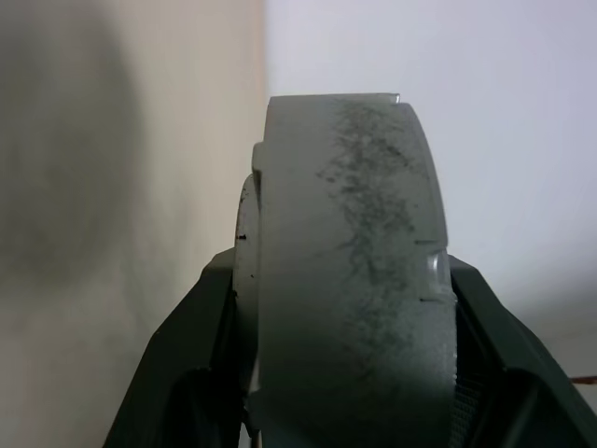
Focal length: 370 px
* **sensor-to-surface at (x=396, y=108) distance:** 7.5cm
* **distance camera to the surface at (x=206, y=274):** 7.6cm
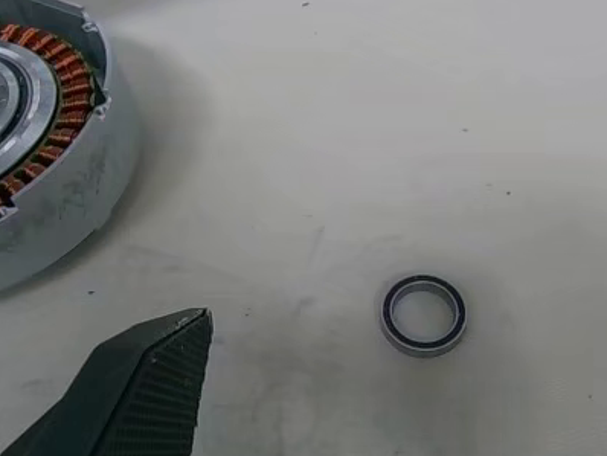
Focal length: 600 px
* **sensor-to-surface at (x=256, y=314) distance:** 13.9cm
* **distance camera to the surface at (x=46, y=145):** 15.2cm
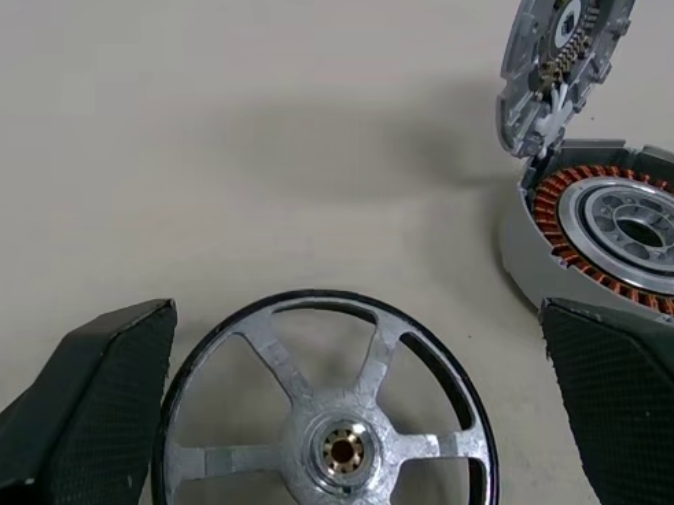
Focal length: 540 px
* **sensor-to-surface at (x=577, y=153) distance:** 22.4cm
* **distance camera to the surface at (x=120, y=325):** 7.9cm
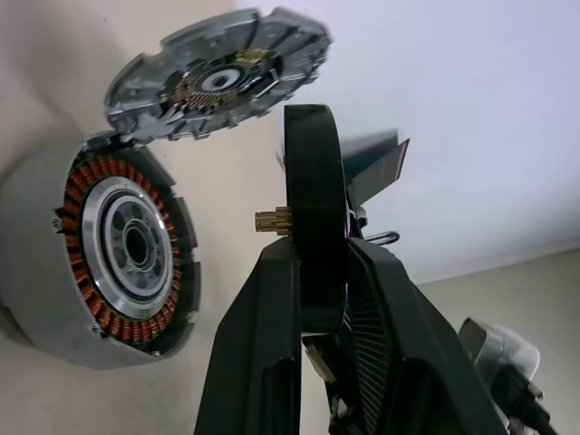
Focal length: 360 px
* **sensor-to-surface at (x=178, y=75) distance:** 12.3cm
* **distance camera to the surface at (x=33, y=379):** 11.1cm
